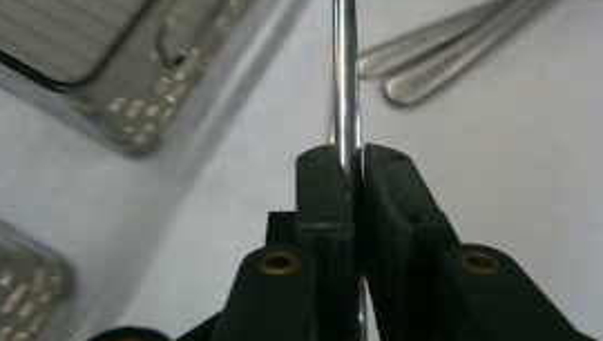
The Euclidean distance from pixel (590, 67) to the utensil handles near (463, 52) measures 6.6 centimeters.
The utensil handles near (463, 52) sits 23.3 centimeters from the camera.
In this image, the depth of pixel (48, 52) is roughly 22.5 centimeters.
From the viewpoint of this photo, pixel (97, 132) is 19.0 centimeters away.
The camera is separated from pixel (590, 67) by 23.7 centimeters.
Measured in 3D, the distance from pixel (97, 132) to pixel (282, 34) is 9.8 centimeters.
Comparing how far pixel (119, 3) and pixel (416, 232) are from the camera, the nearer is pixel (416, 232).
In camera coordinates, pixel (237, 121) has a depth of 22.2 centimeters.
